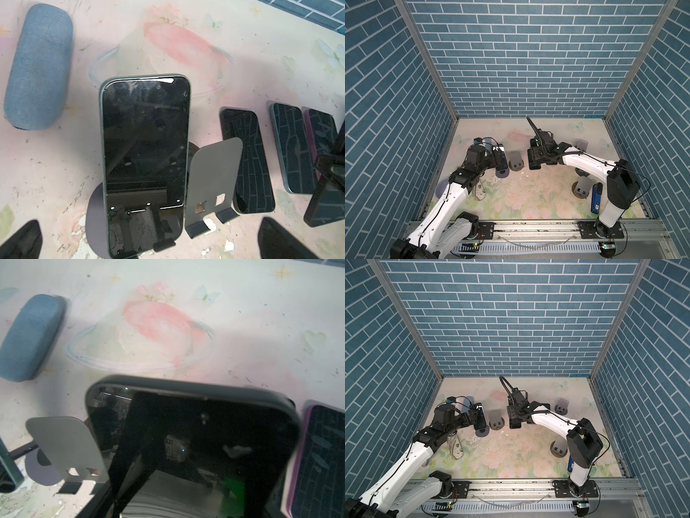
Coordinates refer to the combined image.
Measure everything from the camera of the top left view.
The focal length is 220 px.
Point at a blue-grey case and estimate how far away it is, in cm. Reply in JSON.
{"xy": [38, 66], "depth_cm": 25.9}
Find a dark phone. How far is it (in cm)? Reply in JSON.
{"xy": [144, 158], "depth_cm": 17.1}
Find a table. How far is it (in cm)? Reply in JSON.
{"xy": [294, 212], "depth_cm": 34.9}
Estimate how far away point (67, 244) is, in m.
0.235
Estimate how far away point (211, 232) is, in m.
0.291
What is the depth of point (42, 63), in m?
0.263
